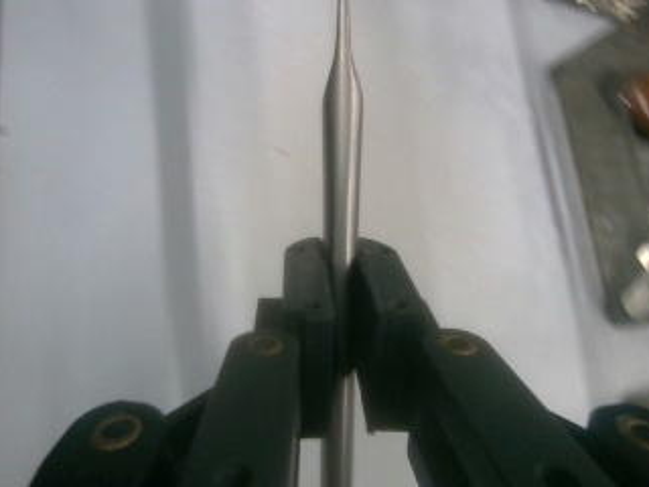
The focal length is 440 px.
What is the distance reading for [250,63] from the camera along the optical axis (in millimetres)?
172

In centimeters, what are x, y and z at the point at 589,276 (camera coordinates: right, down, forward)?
(13.8, 1.7, 23.8)

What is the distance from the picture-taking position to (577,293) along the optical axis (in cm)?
23.1

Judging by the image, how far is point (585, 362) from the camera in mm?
224

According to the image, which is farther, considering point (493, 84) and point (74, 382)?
point (493, 84)

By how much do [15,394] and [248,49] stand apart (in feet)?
0.47

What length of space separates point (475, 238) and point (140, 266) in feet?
0.48

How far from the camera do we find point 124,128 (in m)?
0.14

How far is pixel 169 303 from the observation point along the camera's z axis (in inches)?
5.53

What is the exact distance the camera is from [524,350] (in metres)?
0.21

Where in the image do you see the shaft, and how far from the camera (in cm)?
[339,112], 9.0 cm

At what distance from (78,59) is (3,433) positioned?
0.383 ft

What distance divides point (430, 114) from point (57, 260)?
0.548ft

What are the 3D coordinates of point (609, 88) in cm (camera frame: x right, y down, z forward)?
(14.2, -7.8, 22.8)

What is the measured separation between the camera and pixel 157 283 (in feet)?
0.46

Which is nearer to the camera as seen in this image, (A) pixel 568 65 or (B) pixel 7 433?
(B) pixel 7 433

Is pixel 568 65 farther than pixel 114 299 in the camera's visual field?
Yes

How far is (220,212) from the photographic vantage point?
6.07 inches
